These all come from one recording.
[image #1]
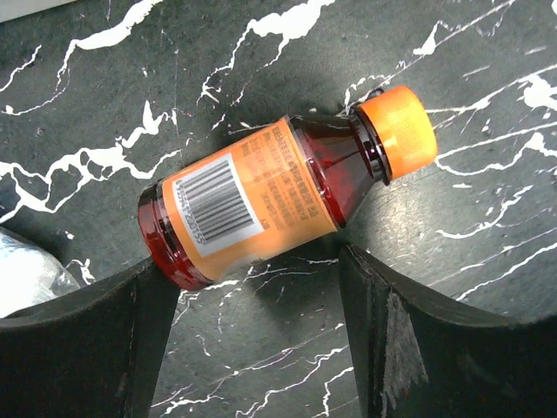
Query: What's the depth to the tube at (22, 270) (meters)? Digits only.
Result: 0.144
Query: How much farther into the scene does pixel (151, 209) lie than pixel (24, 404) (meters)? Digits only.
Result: 0.057
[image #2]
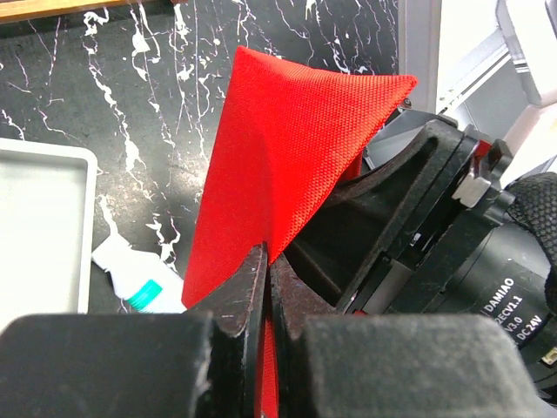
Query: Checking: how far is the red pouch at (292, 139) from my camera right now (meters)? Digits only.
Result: 0.141
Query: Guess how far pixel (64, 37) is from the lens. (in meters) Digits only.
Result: 0.296
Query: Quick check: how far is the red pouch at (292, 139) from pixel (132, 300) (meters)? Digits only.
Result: 0.204
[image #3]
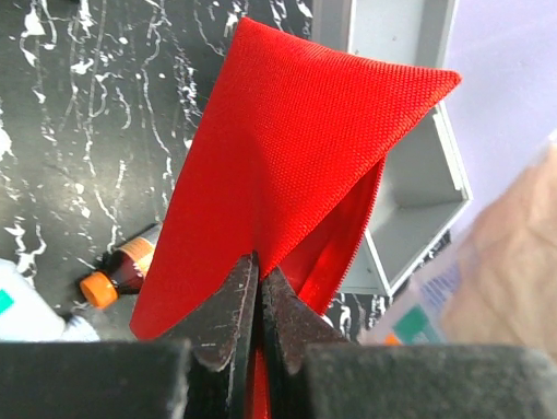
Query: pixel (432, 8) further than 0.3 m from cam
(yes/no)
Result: yes
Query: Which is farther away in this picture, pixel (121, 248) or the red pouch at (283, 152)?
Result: pixel (121, 248)
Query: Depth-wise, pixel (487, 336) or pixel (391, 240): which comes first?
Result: pixel (487, 336)
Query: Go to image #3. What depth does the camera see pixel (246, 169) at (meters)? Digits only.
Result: 0.157
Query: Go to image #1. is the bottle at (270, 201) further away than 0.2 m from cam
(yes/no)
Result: no
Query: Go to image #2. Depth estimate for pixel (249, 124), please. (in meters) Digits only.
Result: 0.163
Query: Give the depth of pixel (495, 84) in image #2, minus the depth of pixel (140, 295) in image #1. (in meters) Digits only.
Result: 0.399
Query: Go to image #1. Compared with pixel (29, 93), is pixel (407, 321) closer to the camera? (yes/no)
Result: yes
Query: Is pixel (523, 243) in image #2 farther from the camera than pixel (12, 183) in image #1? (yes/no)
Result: no
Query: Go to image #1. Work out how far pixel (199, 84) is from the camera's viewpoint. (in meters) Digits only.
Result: 0.139
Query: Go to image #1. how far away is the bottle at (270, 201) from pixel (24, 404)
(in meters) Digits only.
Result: 0.073
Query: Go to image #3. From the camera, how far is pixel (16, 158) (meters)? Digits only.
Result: 0.337
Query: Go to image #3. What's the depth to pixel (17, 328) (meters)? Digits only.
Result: 0.289
